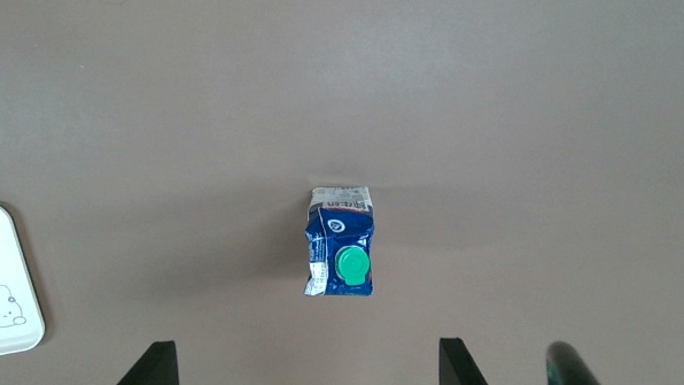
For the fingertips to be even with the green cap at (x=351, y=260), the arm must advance 24.9 cm.
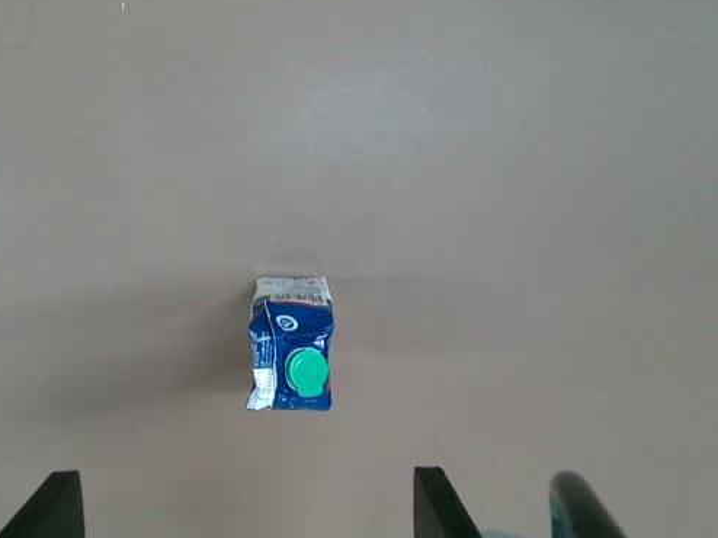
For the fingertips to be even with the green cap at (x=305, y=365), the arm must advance 25.6 cm.
